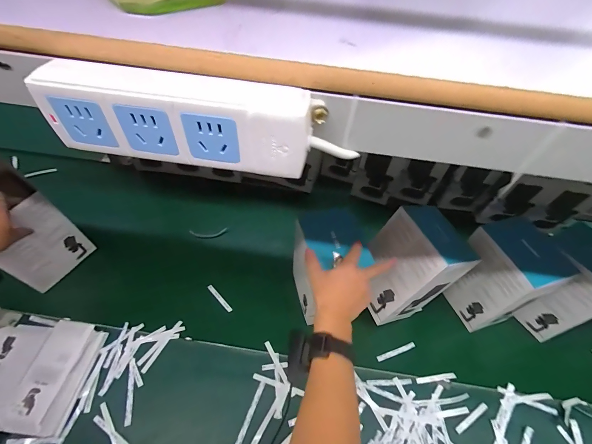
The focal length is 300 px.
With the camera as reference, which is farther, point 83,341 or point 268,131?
point 83,341

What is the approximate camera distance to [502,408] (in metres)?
0.60

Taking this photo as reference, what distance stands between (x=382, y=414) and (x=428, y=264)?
1.017 feet

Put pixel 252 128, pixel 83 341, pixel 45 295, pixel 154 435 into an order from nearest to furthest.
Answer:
pixel 252 128
pixel 154 435
pixel 83 341
pixel 45 295

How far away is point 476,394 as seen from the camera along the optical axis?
61.8 cm

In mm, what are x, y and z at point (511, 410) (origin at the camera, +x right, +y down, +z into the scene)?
(433, 379, 605)

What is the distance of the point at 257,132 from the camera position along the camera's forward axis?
0.18 meters

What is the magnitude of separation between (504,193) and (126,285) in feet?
3.48

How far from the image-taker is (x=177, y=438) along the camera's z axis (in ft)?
1.81

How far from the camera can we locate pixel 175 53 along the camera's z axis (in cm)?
17.9

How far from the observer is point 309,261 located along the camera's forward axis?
50.8 cm

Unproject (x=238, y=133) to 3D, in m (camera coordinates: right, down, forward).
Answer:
(-0.035, -0.053, 0.182)

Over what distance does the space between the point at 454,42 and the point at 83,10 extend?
30.4 centimetres

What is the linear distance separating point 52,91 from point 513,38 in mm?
322

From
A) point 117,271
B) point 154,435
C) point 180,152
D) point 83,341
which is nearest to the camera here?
point 180,152

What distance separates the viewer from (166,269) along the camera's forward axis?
873 mm

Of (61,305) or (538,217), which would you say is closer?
(61,305)

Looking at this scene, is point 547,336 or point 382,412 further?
point 547,336

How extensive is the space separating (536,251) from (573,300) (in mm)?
136

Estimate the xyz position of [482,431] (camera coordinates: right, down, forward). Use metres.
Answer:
(0.360, 0.405, 0.581)

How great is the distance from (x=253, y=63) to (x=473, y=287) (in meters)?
0.69

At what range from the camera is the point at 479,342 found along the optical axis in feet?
2.79

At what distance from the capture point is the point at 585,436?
586 mm
